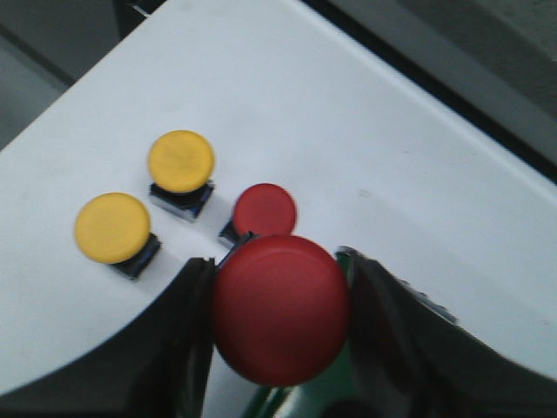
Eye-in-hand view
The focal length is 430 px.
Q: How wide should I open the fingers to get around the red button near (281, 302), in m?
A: 0.036
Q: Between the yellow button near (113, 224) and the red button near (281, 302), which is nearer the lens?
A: red button
